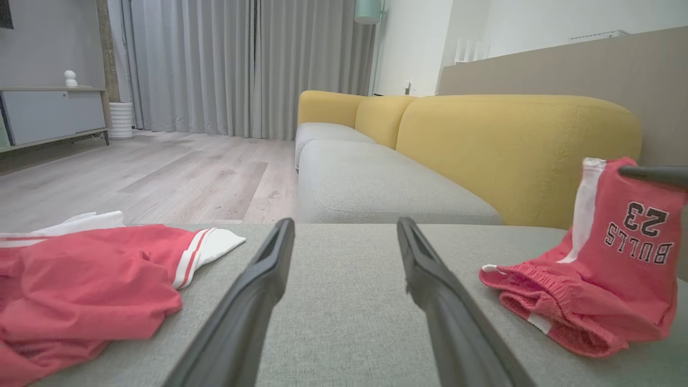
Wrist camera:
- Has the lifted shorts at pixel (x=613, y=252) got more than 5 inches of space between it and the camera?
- Yes.
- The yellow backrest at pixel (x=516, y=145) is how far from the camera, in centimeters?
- The yellow backrest at pixel (x=516, y=145) lies at roughly 78.0 centimeters from the camera.
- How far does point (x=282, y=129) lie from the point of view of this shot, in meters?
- Point (x=282, y=129) lies at roughly 3.642 meters from the camera.
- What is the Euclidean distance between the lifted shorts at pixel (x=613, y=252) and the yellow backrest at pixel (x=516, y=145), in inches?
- The Euclidean distance from the lifted shorts at pixel (x=613, y=252) to the yellow backrest at pixel (x=516, y=145) measures 24.0 inches.
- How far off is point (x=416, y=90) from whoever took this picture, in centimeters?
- The range from the camera to point (x=416, y=90) is 217.3 centimeters.
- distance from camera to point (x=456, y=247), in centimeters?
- Point (x=456, y=247) lies at roughly 41.6 centimeters from the camera.
